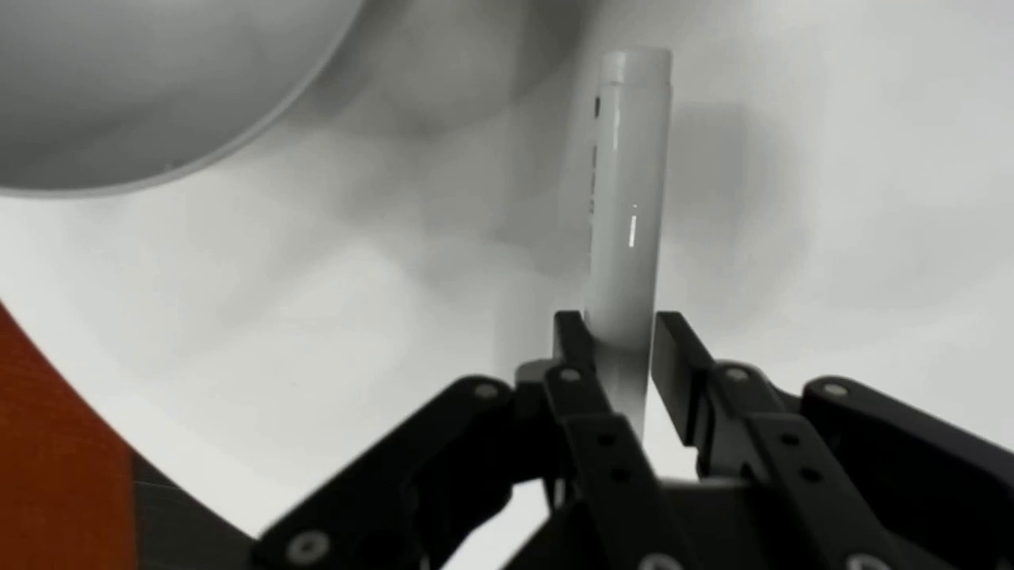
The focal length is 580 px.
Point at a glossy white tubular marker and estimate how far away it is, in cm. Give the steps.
Pixel: (635, 92)
Endpoints: (591, 238), (658, 242)
Span in pixels = √((658 - 591)² + (242 - 238)²) = 67 px
Real span ≈ 1.7 cm
Distance from the camera = focal length × real span / span in pixels = 580 × 1.7 / 67 = 14.7 cm
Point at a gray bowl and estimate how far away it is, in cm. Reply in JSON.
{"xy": [146, 81], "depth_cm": 16.6}
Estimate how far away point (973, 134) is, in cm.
18.9
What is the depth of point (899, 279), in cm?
21.4
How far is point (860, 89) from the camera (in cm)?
18.4
